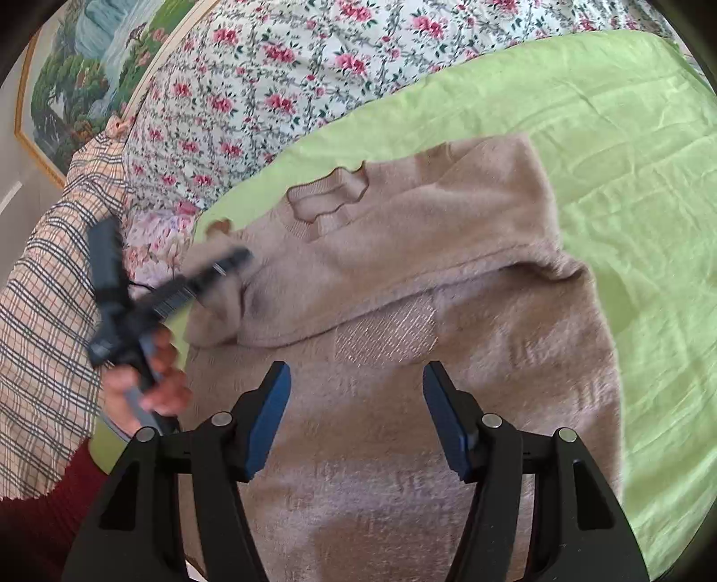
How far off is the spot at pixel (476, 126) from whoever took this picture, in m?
0.256

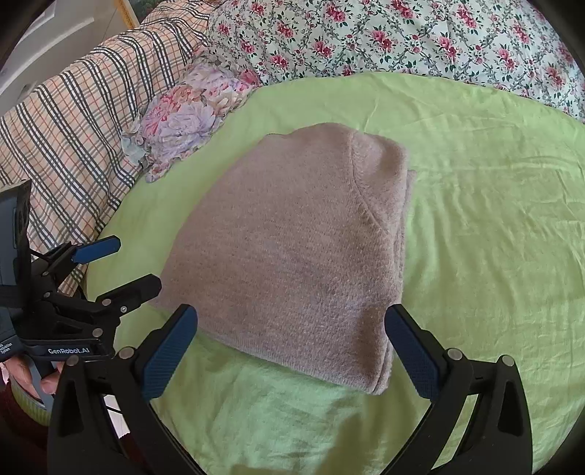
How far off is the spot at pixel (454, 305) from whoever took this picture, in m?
0.145

